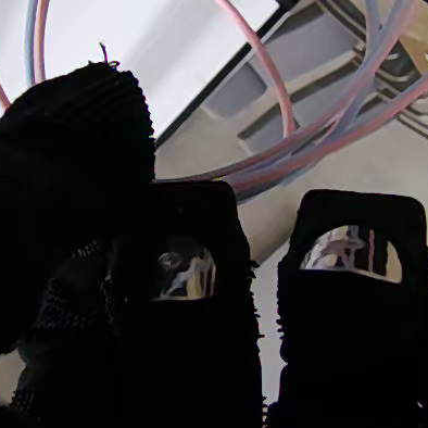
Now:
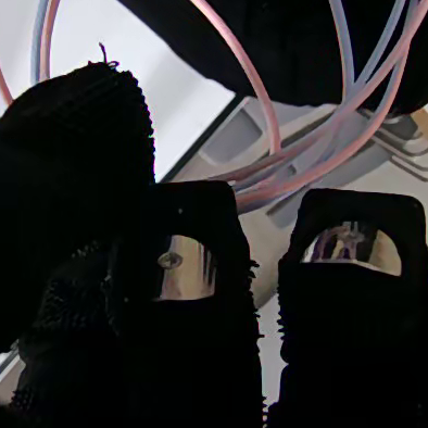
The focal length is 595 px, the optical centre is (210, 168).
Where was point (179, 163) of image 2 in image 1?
[179, 118]
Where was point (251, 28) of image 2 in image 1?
moved
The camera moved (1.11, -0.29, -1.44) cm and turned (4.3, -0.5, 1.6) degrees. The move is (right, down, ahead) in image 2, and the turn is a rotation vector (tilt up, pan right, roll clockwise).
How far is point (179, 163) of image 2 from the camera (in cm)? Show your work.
Match in image 1: (179, 118)
Lens distortion: small
With the camera's turn undone = (179, 118) rotated by (-4.3, 0.5, -1.6) degrees = (184, 164)
Shift in x = 184 - 179 = 5 px, too small to triangulate
Depth by eye ≈ 104.3 cm
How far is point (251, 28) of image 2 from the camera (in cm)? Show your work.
Match in image 1: it moved, so can't triangulate
Depth by eye ≈ 18.6 cm
